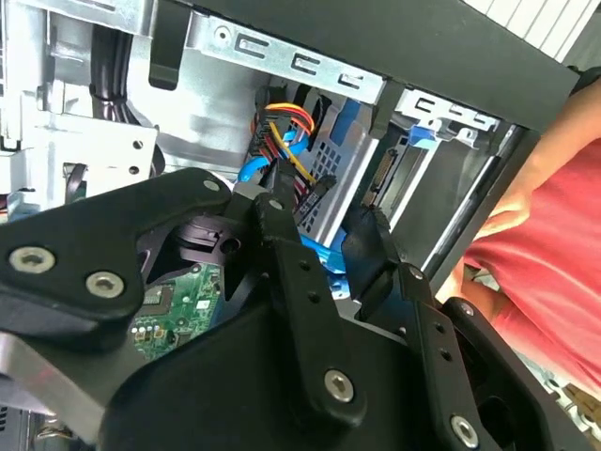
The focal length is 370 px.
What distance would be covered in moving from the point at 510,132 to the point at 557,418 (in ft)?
0.59

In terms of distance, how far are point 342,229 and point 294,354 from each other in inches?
6.72

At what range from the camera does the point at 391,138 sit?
0.20 m

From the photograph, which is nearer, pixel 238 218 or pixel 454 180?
pixel 238 218

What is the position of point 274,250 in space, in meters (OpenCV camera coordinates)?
(-0.006, 0.006, 0.091)

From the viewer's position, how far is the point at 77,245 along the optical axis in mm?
68

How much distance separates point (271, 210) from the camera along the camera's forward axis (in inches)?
4.62

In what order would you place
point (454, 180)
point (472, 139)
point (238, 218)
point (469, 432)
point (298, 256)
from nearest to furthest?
1. point (469, 432)
2. point (298, 256)
3. point (238, 218)
4. point (472, 139)
5. point (454, 180)

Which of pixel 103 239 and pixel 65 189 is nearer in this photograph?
pixel 103 239

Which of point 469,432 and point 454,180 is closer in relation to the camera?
point 469,432

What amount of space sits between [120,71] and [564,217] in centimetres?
72.9

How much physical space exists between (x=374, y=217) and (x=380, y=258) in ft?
0.07

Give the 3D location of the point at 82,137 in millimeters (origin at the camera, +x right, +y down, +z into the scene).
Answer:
(-72, -29, 123)

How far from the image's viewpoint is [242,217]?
4.53 inches

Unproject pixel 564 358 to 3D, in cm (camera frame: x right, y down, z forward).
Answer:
(48.7, 24.7, 67.4)

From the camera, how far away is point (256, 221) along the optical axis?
0.11m

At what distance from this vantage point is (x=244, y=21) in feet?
0.39

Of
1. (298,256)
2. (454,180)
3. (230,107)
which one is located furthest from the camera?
(230,107)

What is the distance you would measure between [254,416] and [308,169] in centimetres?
21.0

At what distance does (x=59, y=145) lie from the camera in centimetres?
12.1

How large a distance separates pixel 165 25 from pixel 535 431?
0.470 feet

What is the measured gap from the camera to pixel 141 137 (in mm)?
132

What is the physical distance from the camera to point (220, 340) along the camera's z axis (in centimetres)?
6.9
